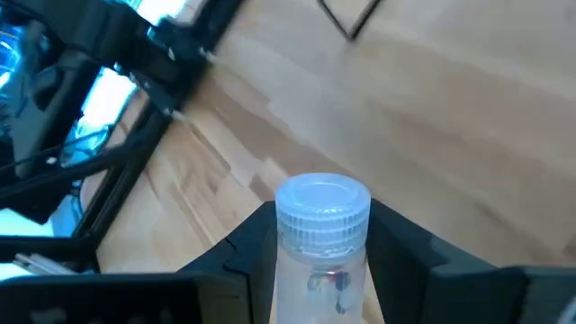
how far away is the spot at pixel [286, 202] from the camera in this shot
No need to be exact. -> 4 in or so.
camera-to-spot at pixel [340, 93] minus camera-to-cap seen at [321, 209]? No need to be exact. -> Roughly 8 in.
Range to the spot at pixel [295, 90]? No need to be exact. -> Looks like 13 in.
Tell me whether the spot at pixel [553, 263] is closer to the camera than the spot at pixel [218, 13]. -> yep
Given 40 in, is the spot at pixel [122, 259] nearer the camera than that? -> yep
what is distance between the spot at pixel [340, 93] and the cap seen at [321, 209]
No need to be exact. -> My estimate is 9 in.
